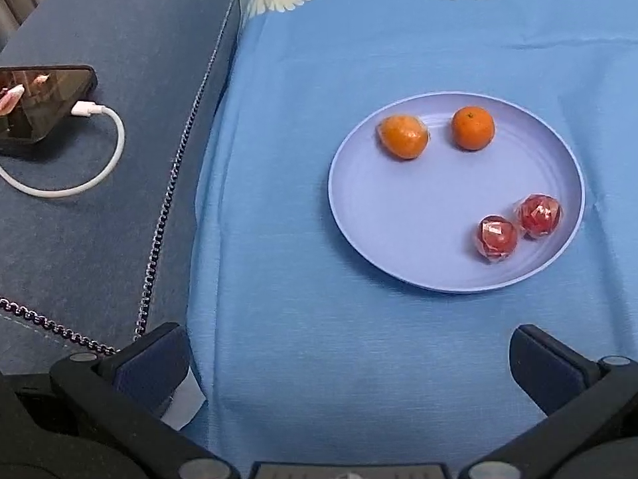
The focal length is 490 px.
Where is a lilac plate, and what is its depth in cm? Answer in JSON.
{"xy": [367, 222], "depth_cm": 37.7}
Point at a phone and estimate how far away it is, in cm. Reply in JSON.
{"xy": [6, 106], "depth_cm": 26.9}
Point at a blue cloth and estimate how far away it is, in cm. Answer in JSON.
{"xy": [367, 44], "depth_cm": 53.0}
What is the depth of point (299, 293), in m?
0.352
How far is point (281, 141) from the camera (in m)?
0.450
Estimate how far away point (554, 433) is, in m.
0.068
